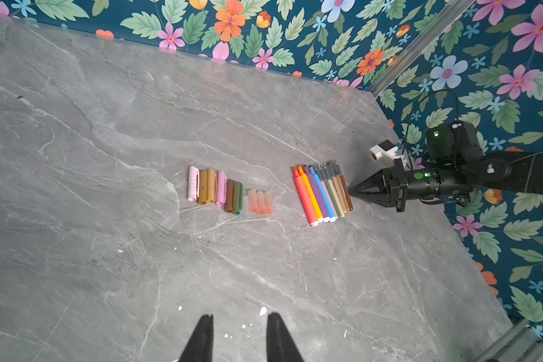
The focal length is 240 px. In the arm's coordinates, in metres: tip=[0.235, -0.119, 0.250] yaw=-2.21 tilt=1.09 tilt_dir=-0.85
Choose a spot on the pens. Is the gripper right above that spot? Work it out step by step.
Pens: pixel (322, 193)
Spot straight below the gripper: (163, 350)
Offset right in the image: about 0.270 m
Offset up in the image: about 0.255 m
Image right, in the arm's axes = (cos(yaw), sin(yaw)) = (cos(-2.21), sin(-2.21)) = (-0.597, -0.803)
Image up, in the arm's axes = (-sin(yaw), cos(yaw)) = (0.803, -0.597)
Move = offset right * image right + offset up * image up = 0.270 * (-0.597, -0.803) + 0.255 * (0.803, -0.597) = (0.044, -0.369) m
Goal = tip + move = (0.235, -0.119) + (0.044, -0.369) = (0.279, -0.488) m
Distance to move = sqrt(0.044^2 + (-0.369)^2) = 0.372 m
Lined up (within 0.02 m)? 0.372 >= 0.02, so no
